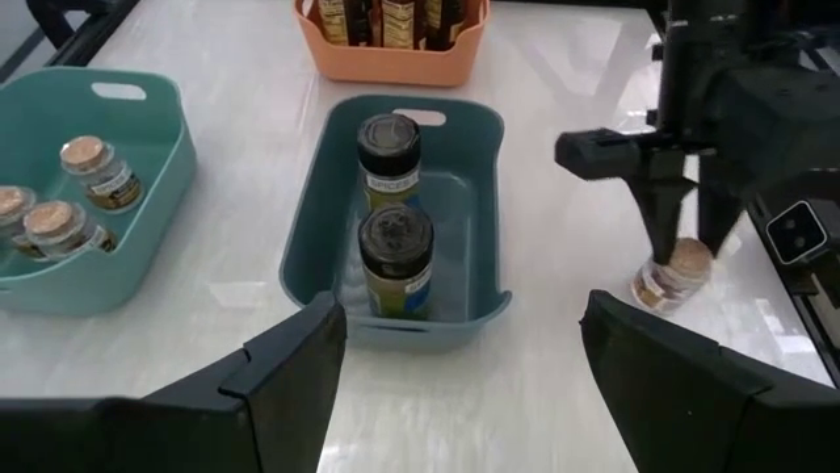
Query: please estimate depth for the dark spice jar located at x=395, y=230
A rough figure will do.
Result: 25 cm
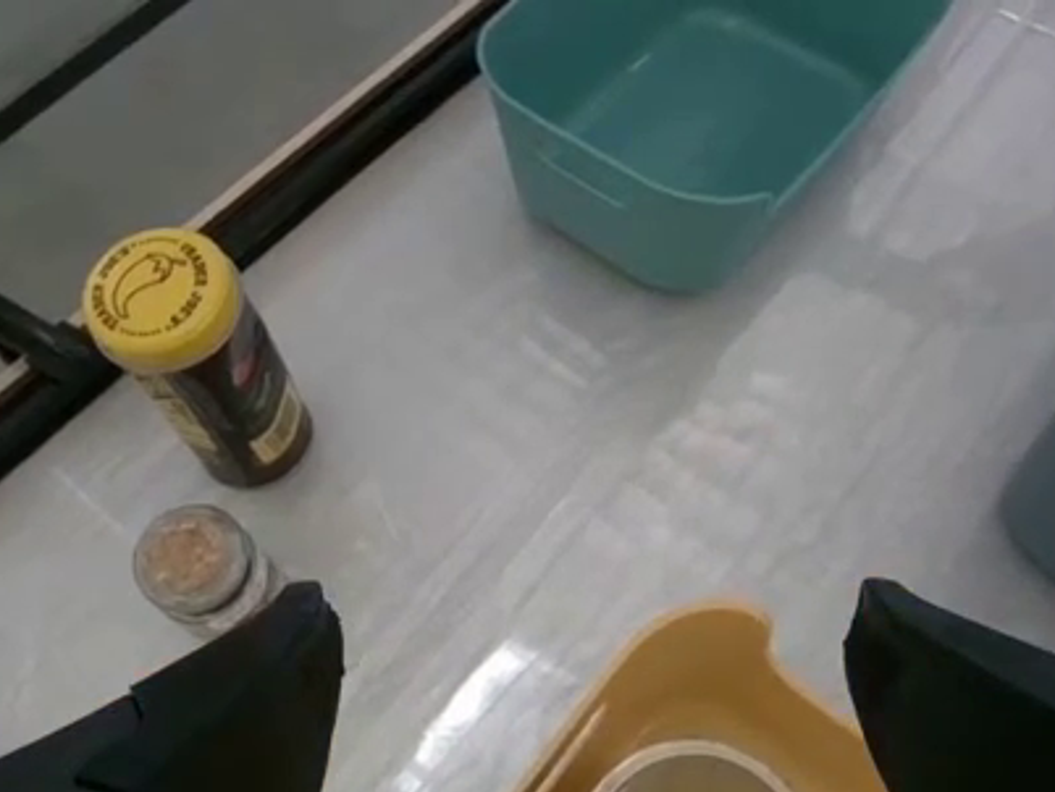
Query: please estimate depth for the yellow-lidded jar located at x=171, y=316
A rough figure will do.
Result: 27 cm
